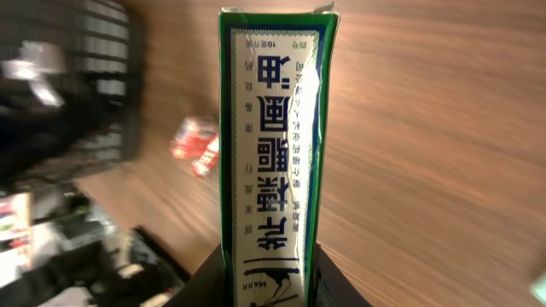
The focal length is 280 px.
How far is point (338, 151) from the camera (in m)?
0.339
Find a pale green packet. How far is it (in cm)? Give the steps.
Pixel: (275, 45)
Edge pixels: (220, 156), (322, 156)
Span in pixels = 322 − 220 = 102 px
Physical span ≈ 2.7 cm
Depth = focal length × physical span / span in pixels = 280 × 2.7 / 102 = 7.4 cm
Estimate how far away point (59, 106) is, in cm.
33.3
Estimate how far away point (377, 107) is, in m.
0.306
